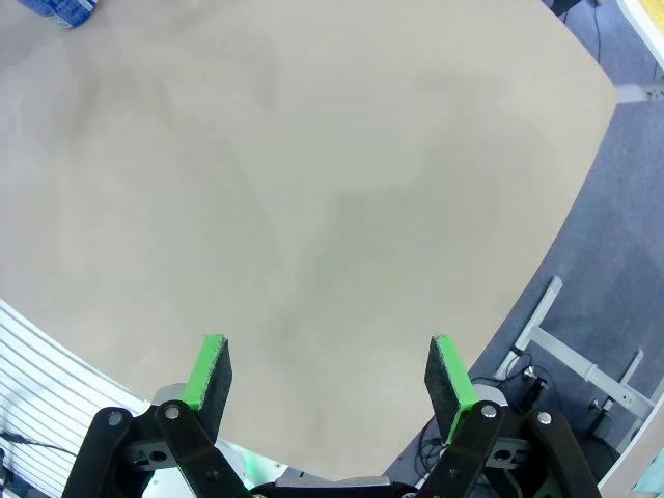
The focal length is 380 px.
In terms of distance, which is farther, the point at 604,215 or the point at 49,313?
the point at 604,215

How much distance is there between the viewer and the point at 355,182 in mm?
318

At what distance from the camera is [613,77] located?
1243mm

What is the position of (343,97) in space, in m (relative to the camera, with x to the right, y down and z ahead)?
(0.009, -0.136, 0.300)

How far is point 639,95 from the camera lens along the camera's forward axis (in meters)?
1.27

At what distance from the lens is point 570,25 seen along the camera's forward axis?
1.17 metres

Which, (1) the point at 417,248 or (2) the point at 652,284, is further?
(2) the point at 652,284

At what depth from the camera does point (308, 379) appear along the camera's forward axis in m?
0.35

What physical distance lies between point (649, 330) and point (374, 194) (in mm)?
2229

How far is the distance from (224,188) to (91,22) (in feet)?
0.71

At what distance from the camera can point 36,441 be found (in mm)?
463

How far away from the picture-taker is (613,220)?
54.19 inches

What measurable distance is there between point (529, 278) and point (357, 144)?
23.2 cm

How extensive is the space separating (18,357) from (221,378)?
0.57 m

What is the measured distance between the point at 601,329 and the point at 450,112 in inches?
68.84

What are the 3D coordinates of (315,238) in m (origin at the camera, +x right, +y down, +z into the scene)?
(-0.015, -0.016, 0.323)

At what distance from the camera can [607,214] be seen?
1.36 meters

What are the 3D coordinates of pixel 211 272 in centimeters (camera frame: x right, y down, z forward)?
(-10.6, 1.3, 31.5)

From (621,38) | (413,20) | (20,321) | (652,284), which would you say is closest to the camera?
(413,20)

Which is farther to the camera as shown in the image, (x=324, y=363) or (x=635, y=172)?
(x=635, y=172)

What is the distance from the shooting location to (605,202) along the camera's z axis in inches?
53.11

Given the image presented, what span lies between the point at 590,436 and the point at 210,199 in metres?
2.11

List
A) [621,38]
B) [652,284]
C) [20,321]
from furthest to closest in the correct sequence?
[652,284] > [621,38] > [20,321]
